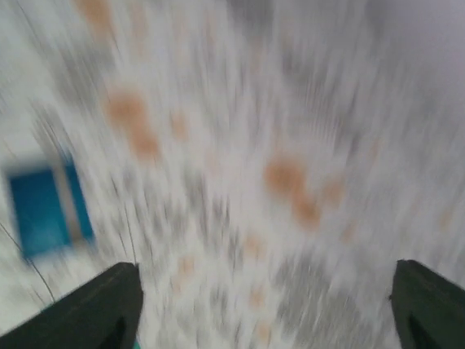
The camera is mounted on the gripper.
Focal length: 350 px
Next: overall length of the blue card seen at (54,226). Tell me briefly.
Best guess, 7.6 cm.
